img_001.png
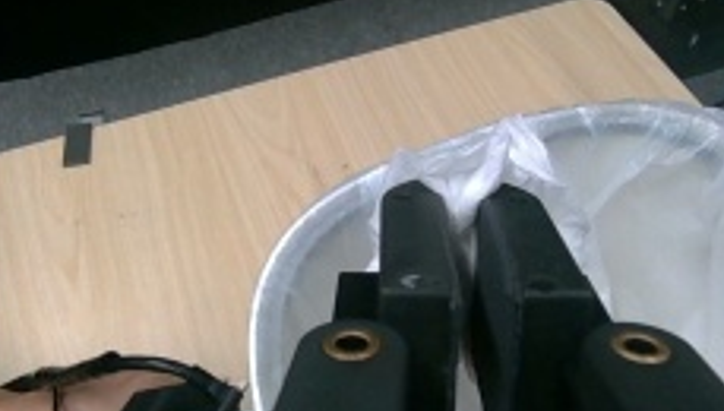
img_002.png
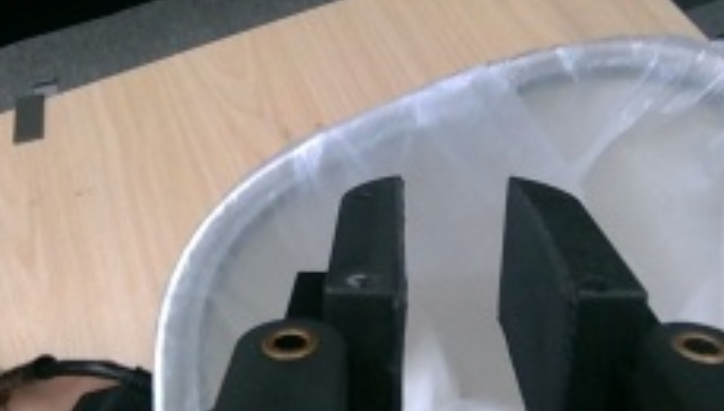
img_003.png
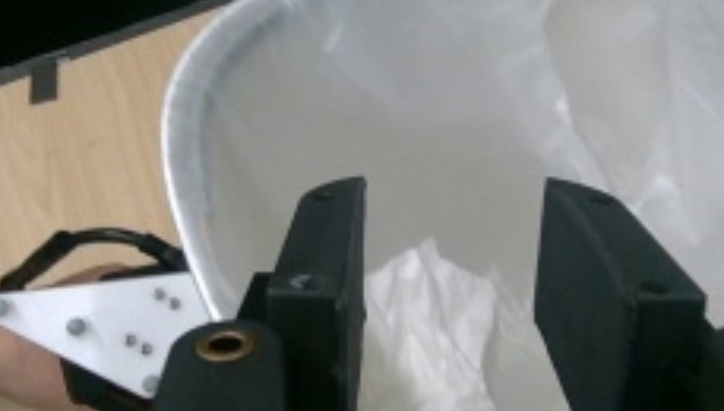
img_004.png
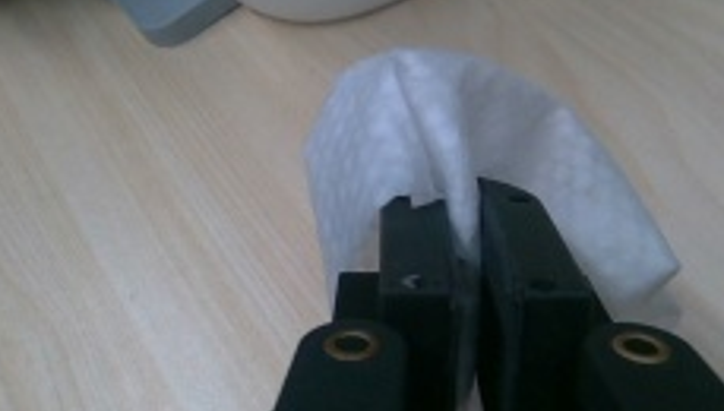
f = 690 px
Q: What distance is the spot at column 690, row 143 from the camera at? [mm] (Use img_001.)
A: 259 mm
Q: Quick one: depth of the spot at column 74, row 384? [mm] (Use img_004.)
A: 194 mm
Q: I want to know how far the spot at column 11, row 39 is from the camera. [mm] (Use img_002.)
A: 1271 mm
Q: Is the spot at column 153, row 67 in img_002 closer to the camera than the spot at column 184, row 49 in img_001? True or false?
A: true
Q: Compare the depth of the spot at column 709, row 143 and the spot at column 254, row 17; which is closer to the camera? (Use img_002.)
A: the spot at column 709, row 143
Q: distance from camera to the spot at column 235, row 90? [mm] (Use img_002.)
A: 530 mm
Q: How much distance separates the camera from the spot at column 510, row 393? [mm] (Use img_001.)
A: 78 mm
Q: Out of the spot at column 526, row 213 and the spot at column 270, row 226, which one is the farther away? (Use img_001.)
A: the spot at column 270, row 226
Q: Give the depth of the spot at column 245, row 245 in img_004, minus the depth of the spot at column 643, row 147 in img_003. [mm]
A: -86 mm
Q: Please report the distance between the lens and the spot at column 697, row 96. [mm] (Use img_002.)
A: 214 mm
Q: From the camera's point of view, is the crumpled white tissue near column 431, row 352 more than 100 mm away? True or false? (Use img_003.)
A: true
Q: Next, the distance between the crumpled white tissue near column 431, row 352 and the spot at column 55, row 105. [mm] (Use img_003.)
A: 405 mm
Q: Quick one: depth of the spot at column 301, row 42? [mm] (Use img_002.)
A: 553 mm
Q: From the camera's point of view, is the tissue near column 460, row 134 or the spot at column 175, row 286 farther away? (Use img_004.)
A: the spot at column 175, row 286
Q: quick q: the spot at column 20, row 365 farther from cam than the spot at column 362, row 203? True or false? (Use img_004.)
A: true
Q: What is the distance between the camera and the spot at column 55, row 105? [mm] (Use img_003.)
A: 544 mm
